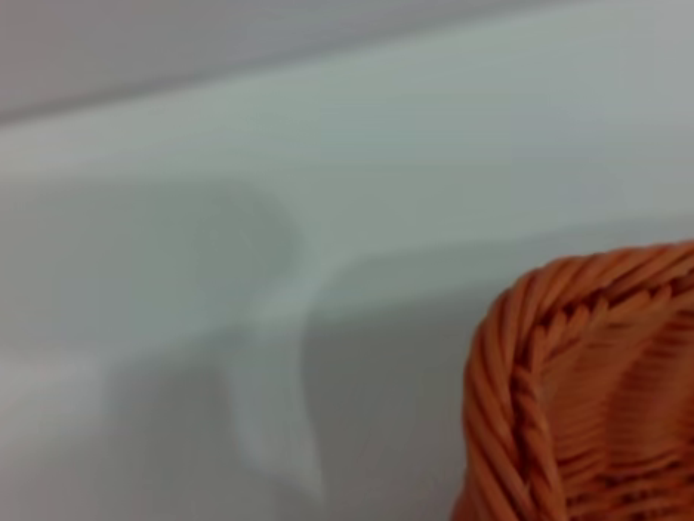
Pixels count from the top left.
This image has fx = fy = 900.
Tell me by how much the point at (505, 14) is farther from the camera than the point at (295, 419).
Around 6.2 centimeters.

Find the real distance, not the image one, between the point at (293, 440) and the point at (203, 307).
Around 6.0 centimeters.

Looking at this photo, what's the depth of the point at (132, 293)?
Around 33.5 centimeters.

Determine the distance from the point at (25, 173) to the point at (369, 431).
Around 16.4 centimeters.

Are the camera and the point at (203, 307) separated by more than 22 centimeters? Answer yes or no.
Yes.

Find the depth of the point at (25, 173).
Around 34.5 centimeters.

